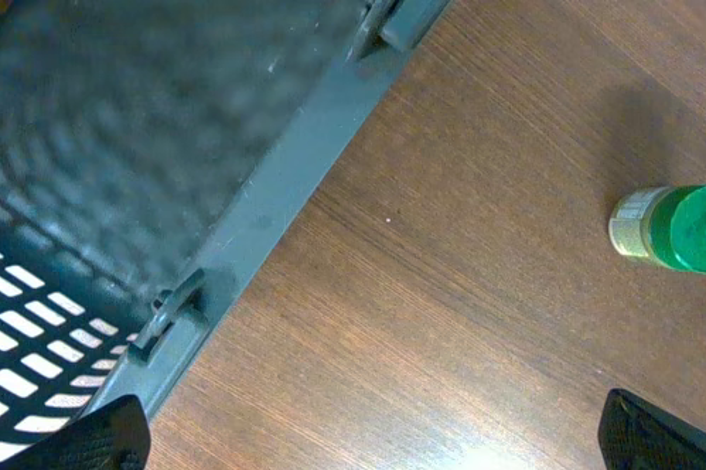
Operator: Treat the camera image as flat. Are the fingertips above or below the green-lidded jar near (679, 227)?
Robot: Below.
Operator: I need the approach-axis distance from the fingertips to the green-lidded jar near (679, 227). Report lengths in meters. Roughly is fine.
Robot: 0.24 meters.
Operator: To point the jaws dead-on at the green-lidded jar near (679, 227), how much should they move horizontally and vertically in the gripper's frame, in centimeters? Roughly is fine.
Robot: Right: 22 centimeters, then down: 6 centimeters.
